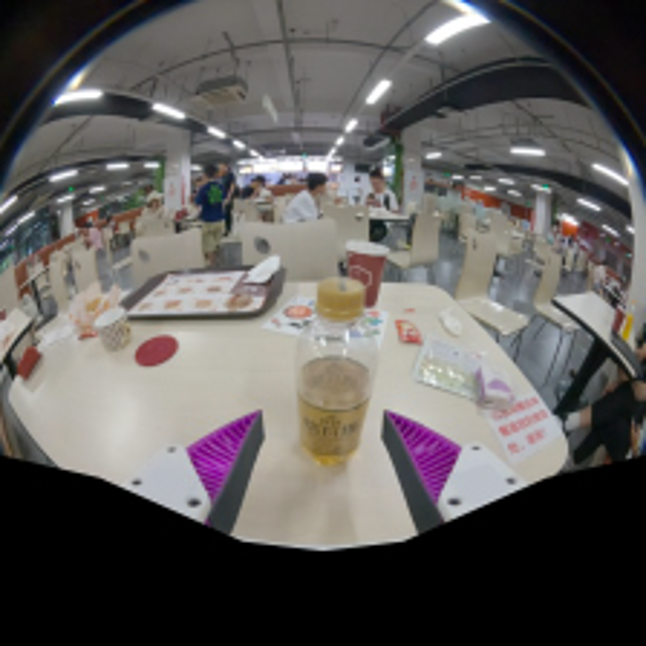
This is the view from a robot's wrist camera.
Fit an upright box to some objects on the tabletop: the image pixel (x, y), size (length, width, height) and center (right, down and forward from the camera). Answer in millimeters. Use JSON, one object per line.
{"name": "plastic bottle", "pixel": [335, 361], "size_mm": [48, 41, 180], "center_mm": [9, 63, 187]}

